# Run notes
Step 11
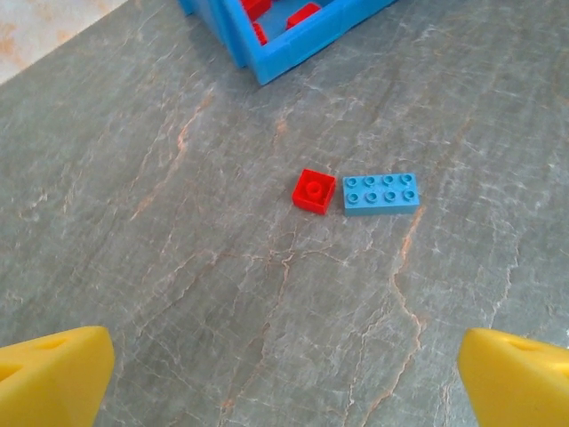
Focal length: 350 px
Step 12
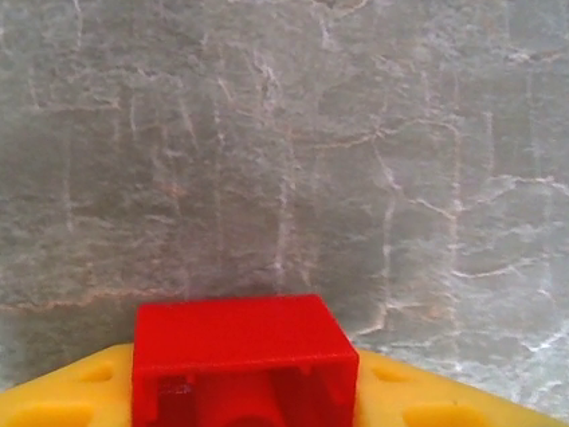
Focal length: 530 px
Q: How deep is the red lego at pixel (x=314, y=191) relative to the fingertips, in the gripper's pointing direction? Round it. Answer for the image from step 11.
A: 0.24 m.
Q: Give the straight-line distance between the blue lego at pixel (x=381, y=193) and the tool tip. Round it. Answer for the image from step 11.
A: 0.24 m.
